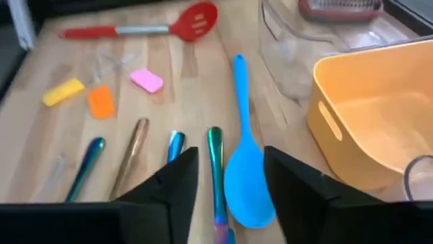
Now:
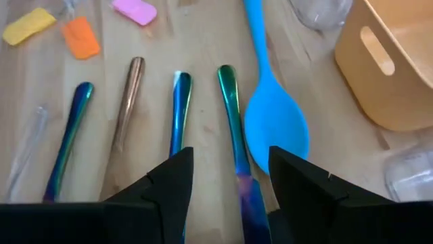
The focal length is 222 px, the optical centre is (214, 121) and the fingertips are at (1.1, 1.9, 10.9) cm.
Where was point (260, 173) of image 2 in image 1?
[236, 224]
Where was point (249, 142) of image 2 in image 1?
[227, 196]
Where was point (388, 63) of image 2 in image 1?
[338, 131]
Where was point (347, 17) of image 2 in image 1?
[309, 92]
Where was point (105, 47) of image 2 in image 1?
[119, 109]
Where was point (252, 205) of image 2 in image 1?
out of view
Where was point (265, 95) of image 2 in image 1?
[244, 154]
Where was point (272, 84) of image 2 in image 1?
[251, 144]
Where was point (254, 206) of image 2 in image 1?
out of view
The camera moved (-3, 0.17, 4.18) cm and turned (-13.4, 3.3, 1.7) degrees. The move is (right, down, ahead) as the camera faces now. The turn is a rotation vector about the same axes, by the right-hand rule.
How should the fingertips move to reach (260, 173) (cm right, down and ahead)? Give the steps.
In image 1: (236, 224)
Lens distortion: small
Without the rotation = (236, 224) rotated by (13.4, -3.3, -1.7) degrees = (224, 165)
Shift in x = 224 − 260 = -36 px
Pixels from centre = 224 − 214 = 10 px
Depth = (focal length × move right − pixels from centre × move ahead) ÷ shift = (222 × (-3) − 10 × 4.18) ÷ (-36) = (-666 − 41.8) ÷ (-36) = -707.8 ÷ (-36) = 19.7 cm
Right of the camera = (x − centre x) × depth ÷ focal length = (260 − 214) × 19.7 ÷ 222 = 4.1 cm
Down from the camera = (y − centre y) × depth ÷ focal length = (173 − 121) × 19.7 ÷ 222 = 4.6 cm
Offset = (right, down, depth) − fingertips = (4.1, 4.6, 19.7) − (1.1, 1.9, 10.9) = (3.0, 2.7, 8.8) cm
Would the fingertips close on that exact spot? no
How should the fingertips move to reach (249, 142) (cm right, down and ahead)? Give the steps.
In image 1: (227, 196)
Lens distortion: small
Without the rotation = (227, 196) rotated by (13.4, -3.3, -1.7) degrees = (215, 141)
Shift in x = 215 − 249 = -34 px
Pixels from centre = 215 − 214 = 1 px
Depth = (focal length × move right − pixels from centre × move ahead) ÷ shift = (222 × (-3) − 1 × 4.18) ÷ (-34) = (-666 − 4.18) ÷ (-34) = -670.18 ÷ (-34) = 19.7 cm
Right of the camera = (x − centre x) × depth ÷ focal length = (249 − 214) × 19.7 ÷ 222 = 3.1 cm
Down from the camera = (y − centre y) × depth ÷ focal length = (142 − 121) × 19.7 ÷ 222 = 1.9 cm
Offset = (right, down, depth) − fingertips = (3.1, 1.9, 19.7) − (1.1, 1.9, 10.9) = (2.0, 0.0, 8.8) cm
Would the fingertips close on that exact spot? no
